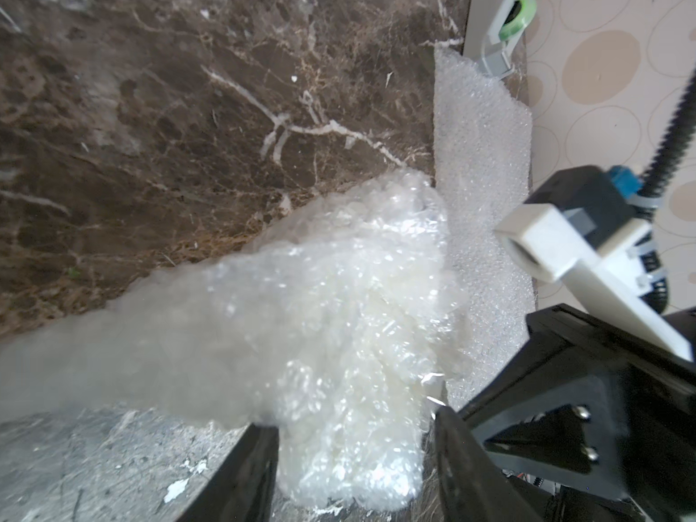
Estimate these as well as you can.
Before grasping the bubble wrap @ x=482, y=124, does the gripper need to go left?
no

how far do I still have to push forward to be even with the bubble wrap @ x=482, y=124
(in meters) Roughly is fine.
0.34 m

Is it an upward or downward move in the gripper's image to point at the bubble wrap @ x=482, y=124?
up

